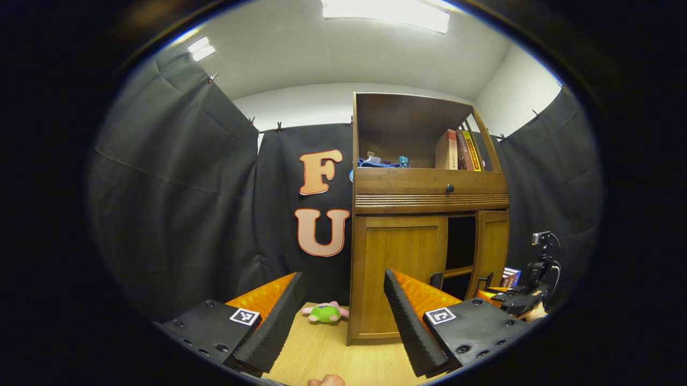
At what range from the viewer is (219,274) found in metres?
0.620

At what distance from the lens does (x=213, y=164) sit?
2.291 feet

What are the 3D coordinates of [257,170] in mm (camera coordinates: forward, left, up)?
(1129, 619, 200)

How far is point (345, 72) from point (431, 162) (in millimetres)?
1998

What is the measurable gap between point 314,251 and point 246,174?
72.3 centimetres

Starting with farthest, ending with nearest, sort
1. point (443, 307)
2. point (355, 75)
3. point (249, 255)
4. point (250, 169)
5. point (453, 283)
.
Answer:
point (355, 75) > point (250, 169) > point (249, 255) > point (453, 283) > point (443, 307)

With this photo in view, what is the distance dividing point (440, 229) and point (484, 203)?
0.211 metres

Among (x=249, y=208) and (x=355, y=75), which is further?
(x=355, y=75)

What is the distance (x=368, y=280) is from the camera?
441mm

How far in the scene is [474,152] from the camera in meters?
0.640

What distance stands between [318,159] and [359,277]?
0.929 meters

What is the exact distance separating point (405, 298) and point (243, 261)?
3.375 ft

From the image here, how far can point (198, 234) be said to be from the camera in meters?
0.550

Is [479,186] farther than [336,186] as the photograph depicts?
No

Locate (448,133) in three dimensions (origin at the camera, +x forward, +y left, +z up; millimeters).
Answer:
(703, -536, 354)

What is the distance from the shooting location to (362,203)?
0.491 meters

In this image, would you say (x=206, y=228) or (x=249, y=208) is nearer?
(x=206, y=228)

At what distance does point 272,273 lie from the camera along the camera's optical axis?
38.25 inches

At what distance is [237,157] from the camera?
92.2 centimetres

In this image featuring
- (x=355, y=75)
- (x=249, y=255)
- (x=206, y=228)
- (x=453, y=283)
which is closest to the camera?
(x=453, y=283)

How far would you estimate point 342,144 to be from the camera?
1.187m

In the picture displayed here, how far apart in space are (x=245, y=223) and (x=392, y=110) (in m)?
1.106

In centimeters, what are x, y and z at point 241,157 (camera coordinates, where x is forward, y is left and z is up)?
(96.8, 66.8, 27.8)
